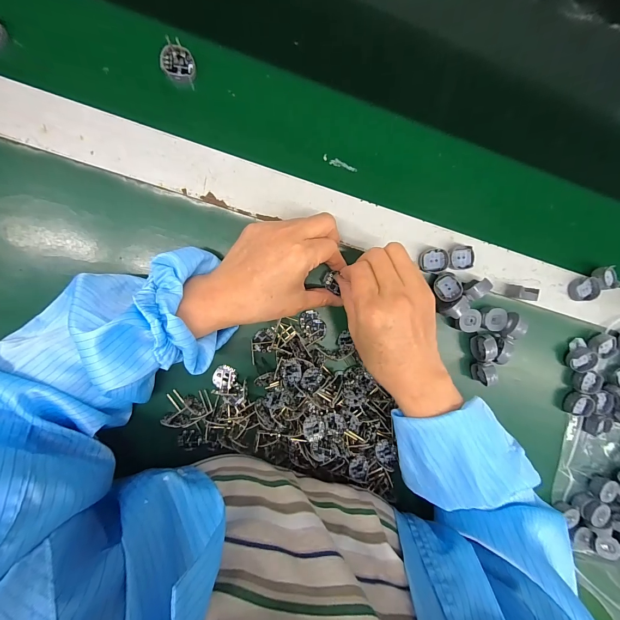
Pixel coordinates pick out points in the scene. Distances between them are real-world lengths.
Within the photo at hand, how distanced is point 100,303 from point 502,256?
0.387 metres

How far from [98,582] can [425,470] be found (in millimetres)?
242

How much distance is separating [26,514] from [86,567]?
4.6 cm

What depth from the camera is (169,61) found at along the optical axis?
0.935ft

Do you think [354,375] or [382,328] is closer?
[382,328]

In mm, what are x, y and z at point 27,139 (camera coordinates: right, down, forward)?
(-249, -150, 276)

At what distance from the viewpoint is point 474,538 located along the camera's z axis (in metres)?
0.273

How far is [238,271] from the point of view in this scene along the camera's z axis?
0.841 feet

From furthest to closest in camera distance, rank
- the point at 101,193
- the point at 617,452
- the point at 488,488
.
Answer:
the point at 617,452, the point at 101,193, the point at 488,488

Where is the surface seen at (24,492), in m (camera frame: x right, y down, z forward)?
(-0.169, 0.108, 0.186)

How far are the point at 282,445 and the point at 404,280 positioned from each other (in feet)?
0.714

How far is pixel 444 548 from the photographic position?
0.251m

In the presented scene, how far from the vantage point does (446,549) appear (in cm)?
25.0

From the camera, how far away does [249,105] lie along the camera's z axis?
0.315m

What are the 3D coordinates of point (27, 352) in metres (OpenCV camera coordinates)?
(-0.217, 0.033, 0.240)

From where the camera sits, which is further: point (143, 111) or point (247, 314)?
point (143, 111)

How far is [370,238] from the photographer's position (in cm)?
32.6

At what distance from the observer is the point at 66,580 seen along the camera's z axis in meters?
0.157

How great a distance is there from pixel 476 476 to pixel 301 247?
0.775 feet

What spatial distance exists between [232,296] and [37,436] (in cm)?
18.1

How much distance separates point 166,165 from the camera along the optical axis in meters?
0.293

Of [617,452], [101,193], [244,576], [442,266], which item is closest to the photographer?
[244,576]
